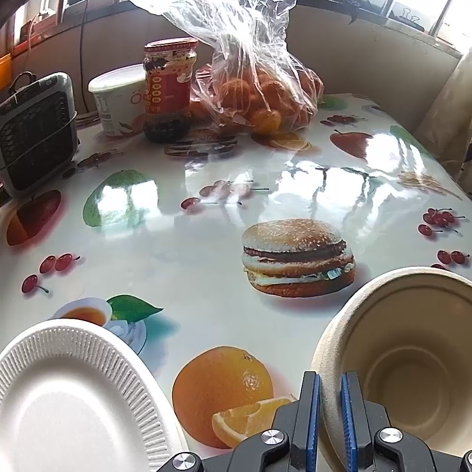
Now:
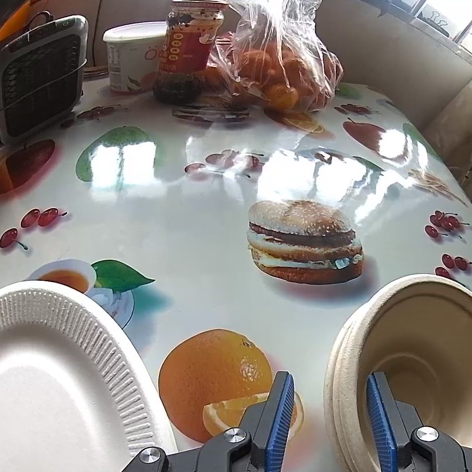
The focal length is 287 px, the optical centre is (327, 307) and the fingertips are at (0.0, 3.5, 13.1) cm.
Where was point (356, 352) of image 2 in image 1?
[335, 352]
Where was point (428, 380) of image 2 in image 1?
[435, 370]
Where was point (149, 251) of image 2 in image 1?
[157, 284]
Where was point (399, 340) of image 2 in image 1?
[396, 334]
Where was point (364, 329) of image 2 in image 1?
[342, 328]
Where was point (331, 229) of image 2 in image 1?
[322, 243]
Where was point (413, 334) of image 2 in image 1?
[410, 327]
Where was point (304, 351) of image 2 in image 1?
[299, 358]
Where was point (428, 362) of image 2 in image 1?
[432, 352]
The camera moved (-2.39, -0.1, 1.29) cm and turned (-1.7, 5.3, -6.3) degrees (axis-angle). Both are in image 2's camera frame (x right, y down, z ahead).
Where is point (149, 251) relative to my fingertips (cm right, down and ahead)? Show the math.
Match in image 1: (157, 284)
Lens distortion: noticeable, but triangulation still works here
Corrected for the turn = (157, 284) rotated by (1.7, -5.3, 6.3) degrees = (123, 252)
Parallax in x = 123 - 149 = -26 px
Pixels from centre = 123 - 327 = -204 px
Depth = (focal length · move right - pixels from centre · move ahead) / parallax = (287 · (-2.39) - (-204) · 1.29) / (-26) = (-685.93 - (-263.16)) / (-26) = -422.77 / (-26) = 16.3 cm
Right of the camera ≈ -11.9 cm
Down from the camera ≈ -3.8 cm
From the fingertips = (right, down, depth) - fingertips = (-11.9, -3.8, 16.3) - (0.0, 3.5, 13.1) = (-11.9, -7.3, 3.2) cm
Would closing now pinch that exact spot? no
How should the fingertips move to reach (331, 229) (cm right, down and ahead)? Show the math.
Match in image 1: (322, 243)
Lens distortion: small
Corrected for the turn = (322, 243) rotated by (1.7, -5.3, 6.3) degrees = (303, 232)
Parallax in x = 303 - 331 = -28 px
Pixels from centre = 303 - 327 = -24 px
Depth = (focal length · move right - pixels from centre · move ahead) / parallax = (287 · (-2.39) - (-24) · 1.29) / (-28) = (-685.93 - (-30.96)) / (-28) = -654.97 / (-28) = 23.4 cm
Right of the camera = (x - centre x) · depth / focal length = (331 - 327) · 23.4 / 287 = 0.3 cm
Down from the camera = (y - centre y) · depth / focal length = (229 - 307) · 23.4 / 287 = -6.4 cm
From the fingertips = (right, down, depth) - fingertips = (0.3, -6.4, 23.4) - (0.0, 3.5, 13.1) = (0.3, -9.9, 10.3) cm
Would closing now pinch that exact spot? no
